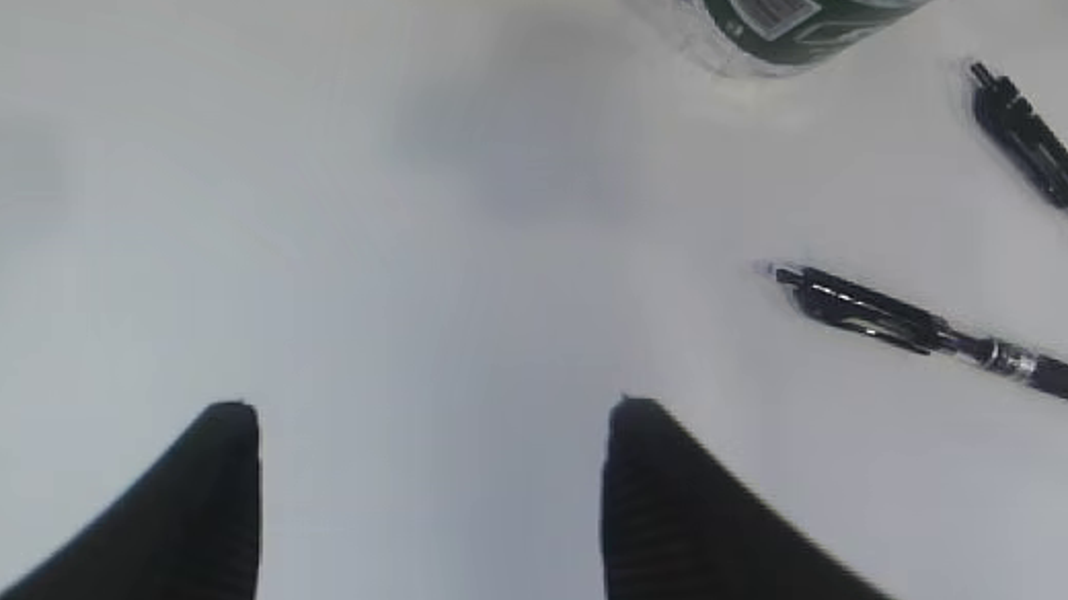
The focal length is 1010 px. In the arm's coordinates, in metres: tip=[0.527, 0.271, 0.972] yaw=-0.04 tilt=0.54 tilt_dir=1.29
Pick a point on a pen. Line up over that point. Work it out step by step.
Pen: pixel (822, 296)
Where the gripper would land: (333, 403)
Error right in the image ≈ 0.162 m
Error up in the image ≈ 0.036 m
Image right, in the arm's axes = (cos(yaw), sin(yaw)) = (cos(-0.04), sin(-0.04)) = (0.999, -0.040)
Image up, in the arm's axes = (-sin(yaw), cos(yaw)) = (0.040, 0.999)
Move = error right · image right + error up · image up = 0.162 · (0.999, -0.040) + 0.036 · (0.040, 0.999) = (0.163, 0.029) m
Target = tip + move = (0.527, 0.271) + (0.163, 0.029) = (0.690, 0.300) m
Length of the move = √(0.163² + 0.029²) = 0.166 m
Already lined up (within 0.02 m)? 0.166 ≥ 0.02, so no
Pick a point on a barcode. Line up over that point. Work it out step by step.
Barcode: pixel (773, 5)
Where the gripper would land: (333, 403)
Error right in the image ≈ 0.121 m
Error up in the image ≈ 0.117 m
Image right, in the arm's axes = (cos(yaw), sin(yaw)) = (cos(-0.04), sin(-0.04)) = (0.999, -0.040)
Image up, in the arm's axes = (-sin(yaw), cos(yaw)) = (0.040, 0.999)
Move = error right · image right + error up · image up = 0.121 · (0.999, -0.040) + 0.117 · (0.040, 0.999) = (0.126, 0.112) m
Target = tip + move = (0.527, 0.271) + (0.126, 0.112) = (0.653, 0.383) m
Length of the move = √(0.126² + 0.112²) = 0.169 m
Already lined up (within 0.02 m)? 0.169 ≥ 0.02, so no
